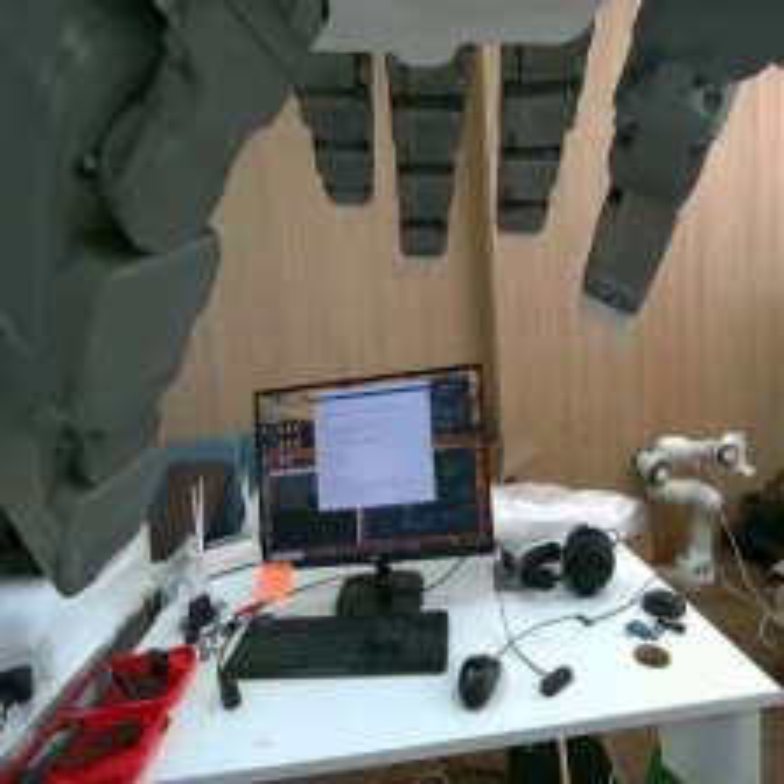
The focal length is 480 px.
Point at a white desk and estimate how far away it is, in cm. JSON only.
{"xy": [523, 698], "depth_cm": 78.3}
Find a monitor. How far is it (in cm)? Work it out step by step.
Position in the image: (376, 463)
Endpoints: (259, 498), (483, 484)
Span in the image = sqrt((483 - 259)^2 + (498 - 484)^2) = 224 px
Actual span ≈ 51.1 cm
Depth = focal length * actual span / span in the image = 480 * 51.1 / 224 = 109.5 cm
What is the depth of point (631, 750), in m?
1.624
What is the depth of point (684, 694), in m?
0.746
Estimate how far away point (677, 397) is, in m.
2.607
